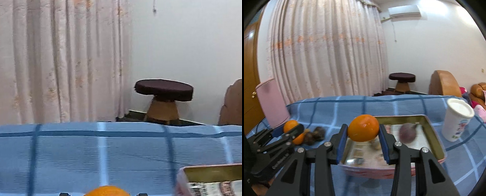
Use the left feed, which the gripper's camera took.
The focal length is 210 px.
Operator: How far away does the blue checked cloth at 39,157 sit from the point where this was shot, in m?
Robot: About 0.276 m.
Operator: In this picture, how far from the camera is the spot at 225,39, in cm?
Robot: About 217.0 cm.
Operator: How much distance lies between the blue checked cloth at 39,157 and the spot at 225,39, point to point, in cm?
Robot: About 247.5 cm.
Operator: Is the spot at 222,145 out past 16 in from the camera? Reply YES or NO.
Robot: NO.
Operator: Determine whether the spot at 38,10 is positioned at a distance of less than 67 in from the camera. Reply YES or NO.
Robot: YES.
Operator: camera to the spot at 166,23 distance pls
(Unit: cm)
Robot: About 238.2 cm.
